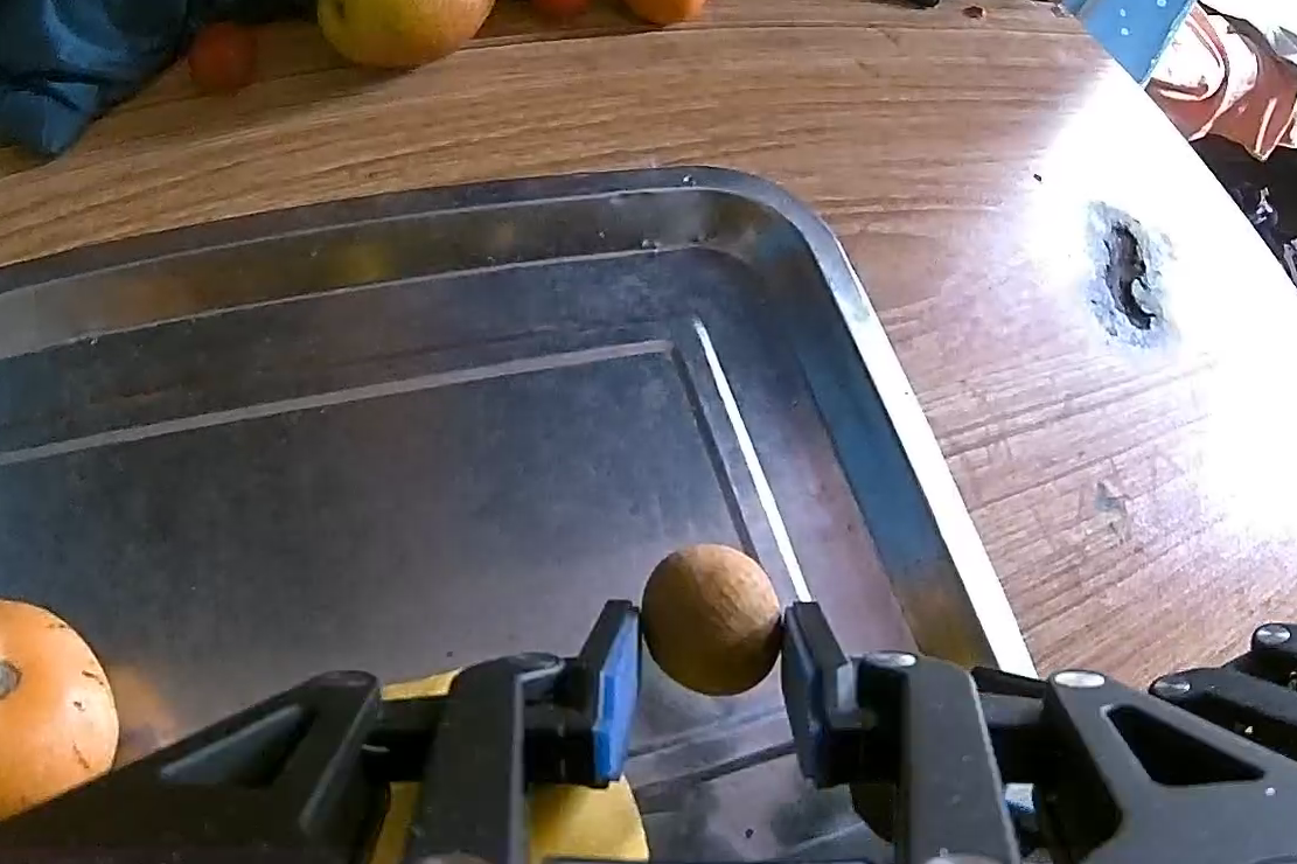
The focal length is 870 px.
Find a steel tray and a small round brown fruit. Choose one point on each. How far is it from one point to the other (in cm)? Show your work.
Steel tray: at (820, 242), depth ≈ 24.6 cm
Small round brown fruit: at (709, 619), depth ≈ 14.2 cm
Offset in the image plane ≈ 9.0 cm
Depth offset = 24.6 - 14.2 = 10.4 cm
Straight-line distance = sqrt(offset in the image plane^2 + depth offset^2) = sqrt(9.0^2 + 10.4^2) = 13.8 cm
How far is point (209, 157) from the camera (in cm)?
22.9
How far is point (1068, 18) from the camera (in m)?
0.40
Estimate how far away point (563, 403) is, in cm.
21.6
